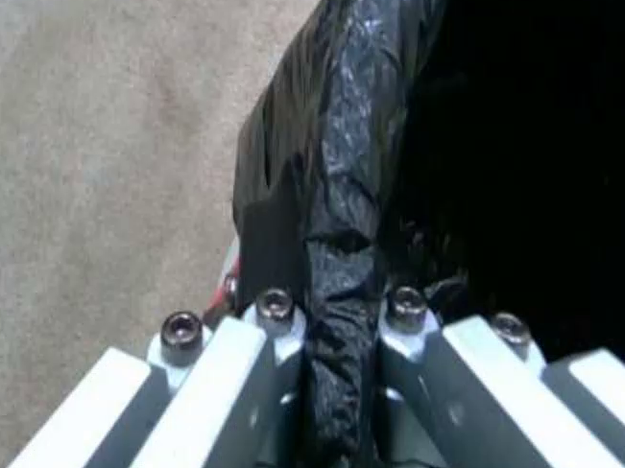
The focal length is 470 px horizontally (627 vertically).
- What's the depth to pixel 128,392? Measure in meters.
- 0.076 m
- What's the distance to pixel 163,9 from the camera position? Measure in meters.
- 0.485 m
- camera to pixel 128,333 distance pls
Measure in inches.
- 14.7 in
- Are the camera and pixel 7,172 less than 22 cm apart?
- no
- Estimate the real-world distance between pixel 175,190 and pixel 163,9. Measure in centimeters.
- 16.9 cm
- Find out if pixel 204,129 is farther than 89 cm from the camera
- no
